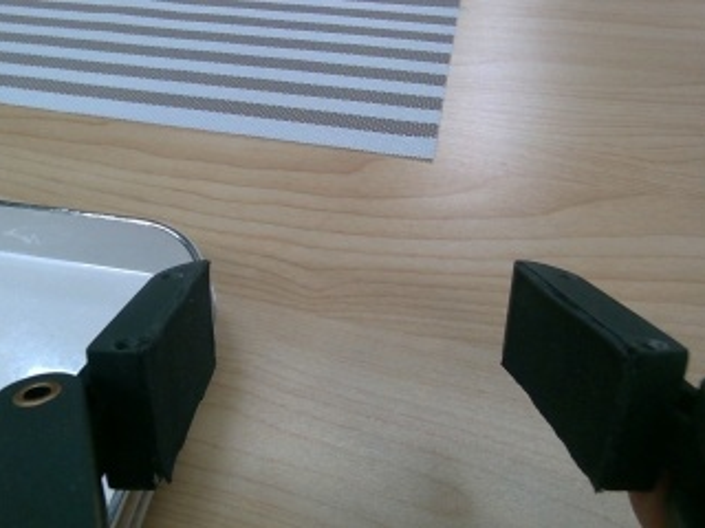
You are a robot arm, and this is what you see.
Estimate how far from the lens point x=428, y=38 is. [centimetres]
Approximately 28 centimetres.
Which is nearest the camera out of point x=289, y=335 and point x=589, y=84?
Point x=289, y=335.
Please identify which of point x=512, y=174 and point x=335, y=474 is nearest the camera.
Point x=335, y=474.
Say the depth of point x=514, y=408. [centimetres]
Approximately 14 centimetres.
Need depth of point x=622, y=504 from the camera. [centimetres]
Approximately 13 centimetres.
